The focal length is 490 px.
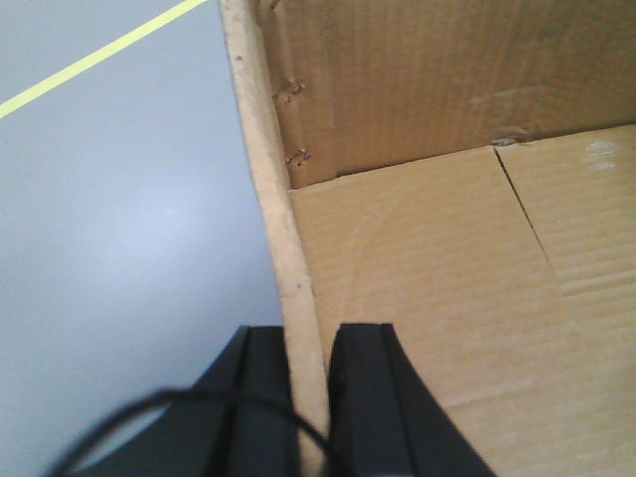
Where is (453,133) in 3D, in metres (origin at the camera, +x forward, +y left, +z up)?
(0.332, -0.099, 0.056)

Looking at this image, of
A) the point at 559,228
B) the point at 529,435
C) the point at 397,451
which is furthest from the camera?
the point at 559,228

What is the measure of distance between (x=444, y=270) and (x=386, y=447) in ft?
0.80

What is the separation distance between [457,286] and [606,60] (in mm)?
155

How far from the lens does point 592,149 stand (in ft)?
1.11

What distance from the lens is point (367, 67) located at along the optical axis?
25.9 cm

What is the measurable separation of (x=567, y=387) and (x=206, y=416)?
0.26 metres

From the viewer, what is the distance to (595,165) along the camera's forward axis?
1.082 ft

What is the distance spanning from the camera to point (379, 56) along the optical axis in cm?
25.5

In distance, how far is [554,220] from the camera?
313 millimetres

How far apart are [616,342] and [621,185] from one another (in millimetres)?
104

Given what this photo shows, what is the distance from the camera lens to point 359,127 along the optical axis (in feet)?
0.99

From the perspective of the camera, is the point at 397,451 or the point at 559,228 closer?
the point at 397,451

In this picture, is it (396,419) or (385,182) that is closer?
(396,419)

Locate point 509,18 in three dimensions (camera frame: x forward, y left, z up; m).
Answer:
(0.250, -0.102, 0.100)

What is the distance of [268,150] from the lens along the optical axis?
4.48 inches

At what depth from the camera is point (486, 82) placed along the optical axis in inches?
11.44

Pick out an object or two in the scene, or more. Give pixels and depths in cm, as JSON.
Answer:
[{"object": "carton", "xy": [427, 299], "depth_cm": 29.3}]
